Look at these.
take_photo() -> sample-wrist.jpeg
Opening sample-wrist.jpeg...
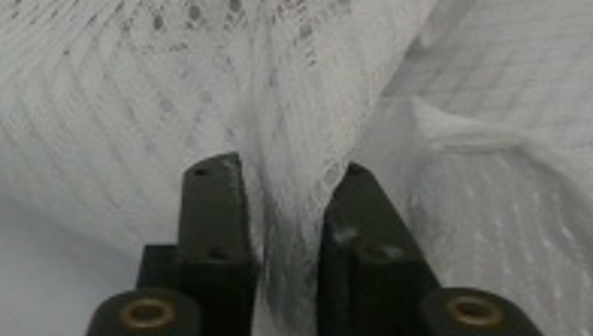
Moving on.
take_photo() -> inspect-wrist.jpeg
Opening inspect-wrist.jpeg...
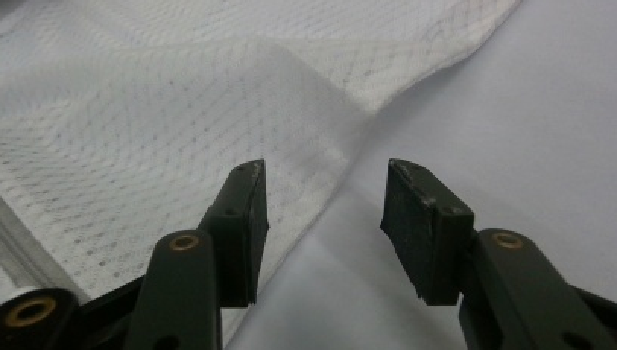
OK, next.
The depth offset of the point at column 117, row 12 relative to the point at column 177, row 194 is 3.2 inches.
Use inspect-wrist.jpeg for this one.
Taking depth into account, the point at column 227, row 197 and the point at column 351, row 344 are 2.7 inches apart.
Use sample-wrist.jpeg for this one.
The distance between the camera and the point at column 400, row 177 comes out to 5.0 inches.
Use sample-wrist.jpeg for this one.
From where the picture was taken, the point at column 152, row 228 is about 4.6 inches away.
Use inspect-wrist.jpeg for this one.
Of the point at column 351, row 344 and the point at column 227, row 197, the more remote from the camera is the point at column 351, row 344.
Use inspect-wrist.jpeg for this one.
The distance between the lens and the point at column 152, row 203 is 5.5 inches.
